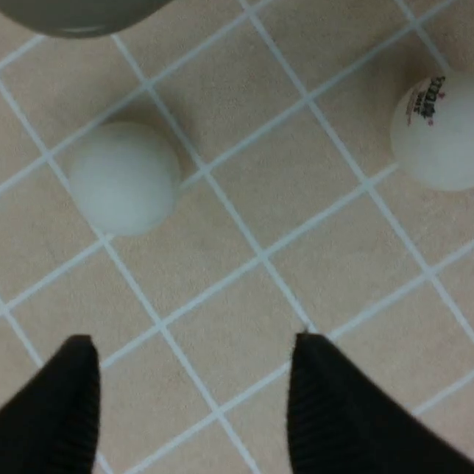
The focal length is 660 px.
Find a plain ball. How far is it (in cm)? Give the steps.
Pixel: (124, 177)
Edges: (90, 132), (159, 222)
Span in pixels = √((159 - 90)² + (222 - 132)²) = 113 px
Physical span ≈ 3.9 cm
Distance from the camera = focal length × physical span / span in pixels = 660 × 3.9 / 113 = 22.8 cm
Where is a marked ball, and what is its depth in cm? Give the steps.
Pixel: (452, 132)
Edges: (452, 73), (452, 190)
Span in pixels = 190 - 73 = 117 px
Physical span ≈ 3.8 cm
Distance from the camera = focal length × physical span / span in pixels = 660 × 3.8 / 117 = 21.4 cm
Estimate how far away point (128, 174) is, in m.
0.22
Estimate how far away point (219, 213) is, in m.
0.25
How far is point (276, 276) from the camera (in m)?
0.25
